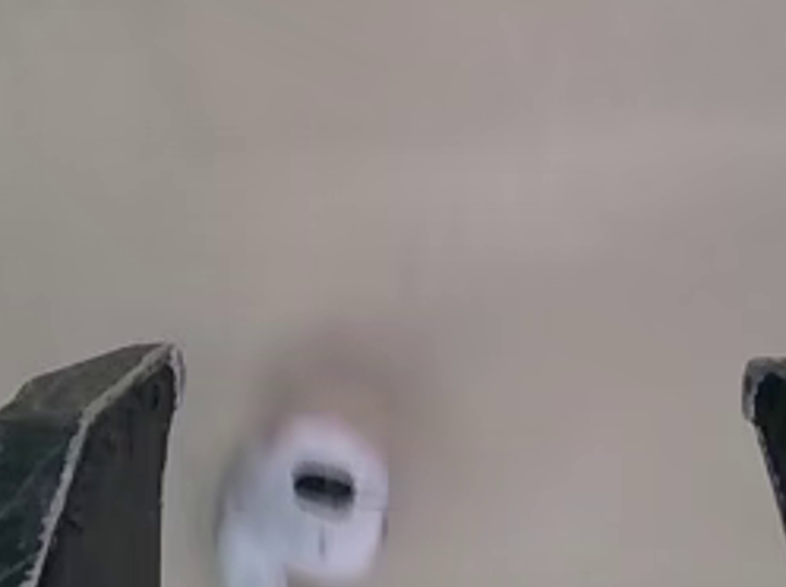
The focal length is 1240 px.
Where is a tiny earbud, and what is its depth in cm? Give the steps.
Location: (301, 515)
Opposite edges: (218, 523), (343, 585)
Size in pixels = sqrt((343 - 218)^2 + (585 - 523)^2) = 140 px
Actual size: about 1.4 cm
Distance = focal length * actual size / size in pixels = 1240 * 1.4 / 140 = 12.4 cm
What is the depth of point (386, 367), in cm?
12.1
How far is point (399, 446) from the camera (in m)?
0.12
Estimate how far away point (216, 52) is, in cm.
11.7
